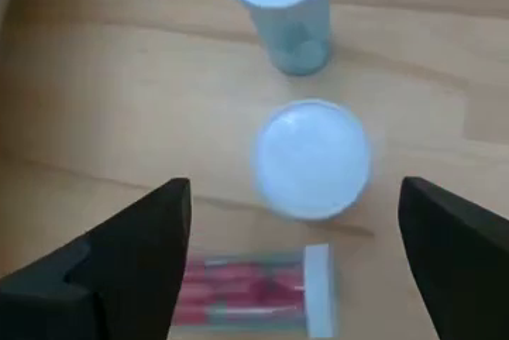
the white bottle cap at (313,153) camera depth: 10 cm
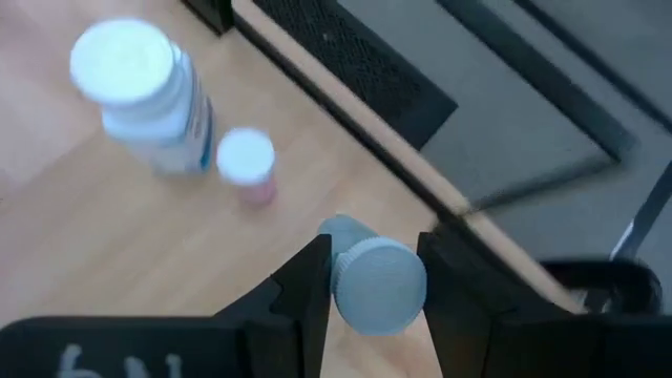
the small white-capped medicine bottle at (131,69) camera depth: 14 cm
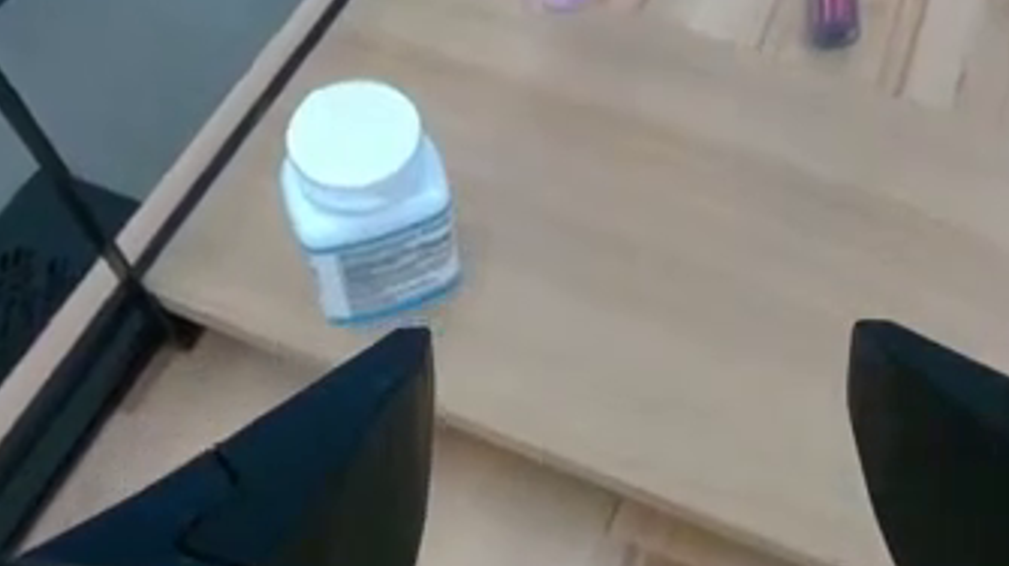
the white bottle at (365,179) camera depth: 27 cm
